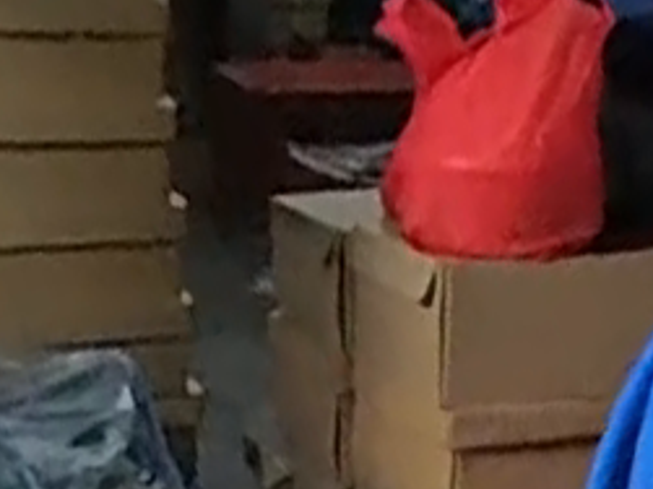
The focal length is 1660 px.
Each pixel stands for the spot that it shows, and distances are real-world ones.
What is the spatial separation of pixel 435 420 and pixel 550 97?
0.23 m

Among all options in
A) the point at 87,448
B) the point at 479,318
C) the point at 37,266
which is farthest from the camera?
the point at 37,266

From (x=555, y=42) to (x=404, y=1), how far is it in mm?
122

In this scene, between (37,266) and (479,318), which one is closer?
(479,318)

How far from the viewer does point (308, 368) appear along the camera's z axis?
50.36 inches

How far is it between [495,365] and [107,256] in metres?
0.93

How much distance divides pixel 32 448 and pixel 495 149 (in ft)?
2.46

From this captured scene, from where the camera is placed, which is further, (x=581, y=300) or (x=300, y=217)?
(x=300, y=217)

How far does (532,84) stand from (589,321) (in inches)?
6.69

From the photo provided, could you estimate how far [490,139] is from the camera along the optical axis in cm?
111.8

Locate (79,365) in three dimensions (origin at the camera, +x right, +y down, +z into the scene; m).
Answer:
(-0.264, 0.131, 1.824)

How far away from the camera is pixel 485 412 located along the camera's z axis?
3.640 ft

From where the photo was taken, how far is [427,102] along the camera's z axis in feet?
3.81

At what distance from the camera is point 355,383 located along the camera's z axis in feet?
4.15

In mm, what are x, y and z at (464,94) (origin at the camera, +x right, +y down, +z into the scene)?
(95, -103, 1148)

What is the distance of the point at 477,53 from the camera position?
116.0cm

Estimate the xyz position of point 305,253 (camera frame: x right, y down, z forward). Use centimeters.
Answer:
(-1.6, 0.7, 129.6)

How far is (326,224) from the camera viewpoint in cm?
129.8

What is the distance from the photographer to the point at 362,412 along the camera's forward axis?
1.25 metres

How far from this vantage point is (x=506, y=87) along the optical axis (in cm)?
112.1

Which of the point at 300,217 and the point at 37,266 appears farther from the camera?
the point at 37,266

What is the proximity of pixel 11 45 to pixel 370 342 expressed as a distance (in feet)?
2.39

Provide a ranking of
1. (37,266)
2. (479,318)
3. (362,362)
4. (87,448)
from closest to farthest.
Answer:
1. (479,318)
2. (362,362)
3. (87,448)
4. (37,266)
